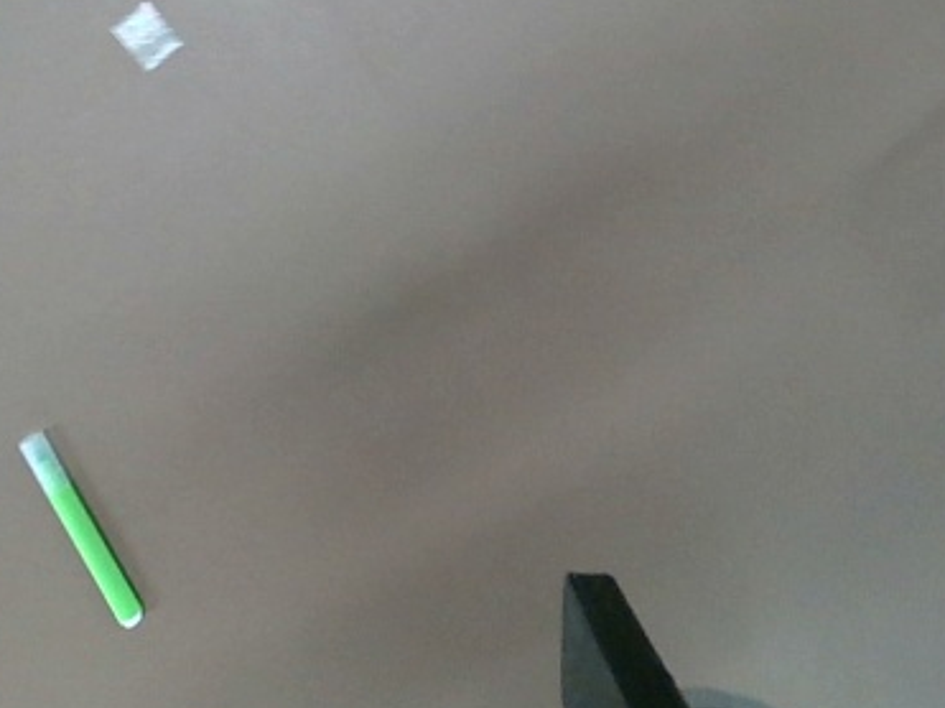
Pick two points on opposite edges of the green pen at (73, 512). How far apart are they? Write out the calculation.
Physical span ≈ 13.3 cm
Edges: (30, 437), (137, 625)
Apparent span = √((137 - 30)² + (625 - 437)²) = 216 px
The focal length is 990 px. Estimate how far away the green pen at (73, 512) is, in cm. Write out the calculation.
Depth = focal length · physical span / apparent span = 990 · 13.3 / 216 = 61.0 cm
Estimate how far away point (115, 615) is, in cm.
59.7
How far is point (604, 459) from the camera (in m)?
0.57
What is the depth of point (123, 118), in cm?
54.3
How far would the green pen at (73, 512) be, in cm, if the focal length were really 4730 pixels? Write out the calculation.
Depth = focal length · physical span / apparent span = 4730 · 13.3 / 216 = 291.2 cm
